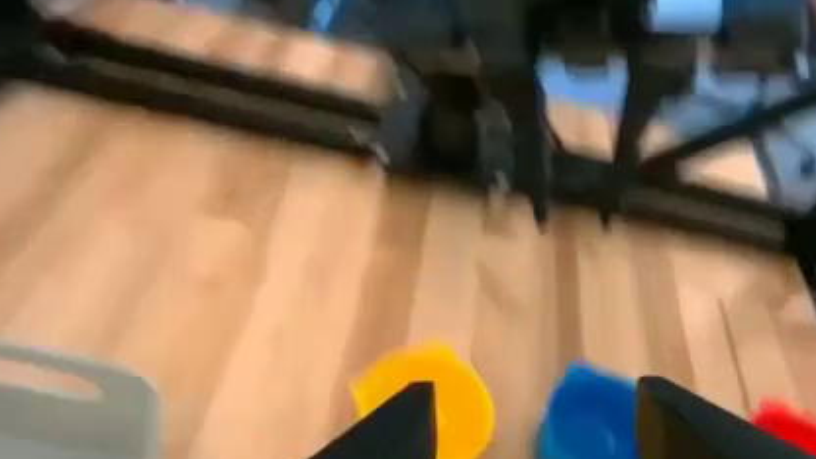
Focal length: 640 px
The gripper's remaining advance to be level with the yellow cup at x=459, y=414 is 9.2in.
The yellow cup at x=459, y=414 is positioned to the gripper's left.
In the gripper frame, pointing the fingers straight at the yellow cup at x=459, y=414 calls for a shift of 0.8in to the left and 5.4in down.
